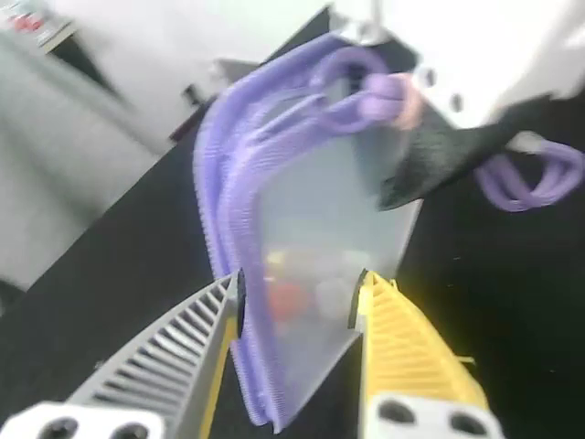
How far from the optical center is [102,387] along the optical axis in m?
0.083

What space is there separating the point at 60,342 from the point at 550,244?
19.22 inches

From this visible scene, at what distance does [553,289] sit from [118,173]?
796mm

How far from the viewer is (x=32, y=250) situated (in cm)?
75.6

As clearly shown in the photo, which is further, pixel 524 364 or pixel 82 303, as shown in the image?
pixel 82 303

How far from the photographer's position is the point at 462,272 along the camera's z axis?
31.9 centimetres

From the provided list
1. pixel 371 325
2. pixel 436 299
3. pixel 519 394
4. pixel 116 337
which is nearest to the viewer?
pixel 371 325

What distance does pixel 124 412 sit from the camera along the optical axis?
0.073 meters

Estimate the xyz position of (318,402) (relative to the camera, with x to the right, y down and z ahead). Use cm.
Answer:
(2.6, 13.7, 30.2)

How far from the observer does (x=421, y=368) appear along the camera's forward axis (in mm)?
94

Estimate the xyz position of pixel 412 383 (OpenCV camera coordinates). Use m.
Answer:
(0.028, 0.037, 0.091)

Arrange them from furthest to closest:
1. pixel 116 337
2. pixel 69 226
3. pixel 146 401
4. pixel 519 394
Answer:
pixel 69 226 → pixel 116 337 → pixel 519 394 → pixel 146 401

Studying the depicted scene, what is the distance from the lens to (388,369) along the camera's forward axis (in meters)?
0.095

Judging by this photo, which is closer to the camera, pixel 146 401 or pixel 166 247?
pixel 146 401

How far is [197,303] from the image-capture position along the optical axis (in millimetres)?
115

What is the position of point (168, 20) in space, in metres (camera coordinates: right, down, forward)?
(-0.432, -0.734, 1.586)

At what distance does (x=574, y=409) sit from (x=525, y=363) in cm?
3.5

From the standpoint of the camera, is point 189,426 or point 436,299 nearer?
point 189,426

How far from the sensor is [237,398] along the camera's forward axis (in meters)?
0.332

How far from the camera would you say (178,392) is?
0.278 feet

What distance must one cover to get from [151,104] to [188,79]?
0.331 meters

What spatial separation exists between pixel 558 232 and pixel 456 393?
0.907 ft

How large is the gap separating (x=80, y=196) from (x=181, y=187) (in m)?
0.361
